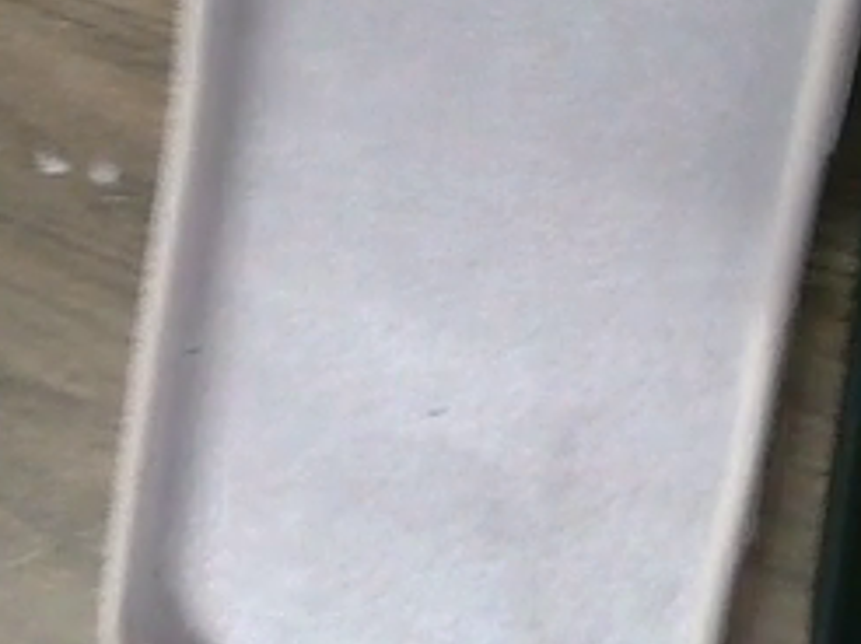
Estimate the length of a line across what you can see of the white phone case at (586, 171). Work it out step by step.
Actual span ≈ 7.8 cm
Endpoints: (175, 103), (810, 209)
Span in the image = √((810 − 175)² + (209 − 103)²) = 644 px
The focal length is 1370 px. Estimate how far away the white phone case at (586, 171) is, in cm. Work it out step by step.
Depth = focal length × actual span ÷ span in the image = 1370 × 7.8 ÷ 644 = 16.6 cm
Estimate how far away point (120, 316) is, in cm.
18.5
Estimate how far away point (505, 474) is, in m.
0.163
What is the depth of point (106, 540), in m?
0.191
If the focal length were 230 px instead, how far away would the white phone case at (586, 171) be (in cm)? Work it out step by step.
Depth = focal length × actual span ÷ span in the image = 230 × 7.8 ÷ 644 = 2.8 cm
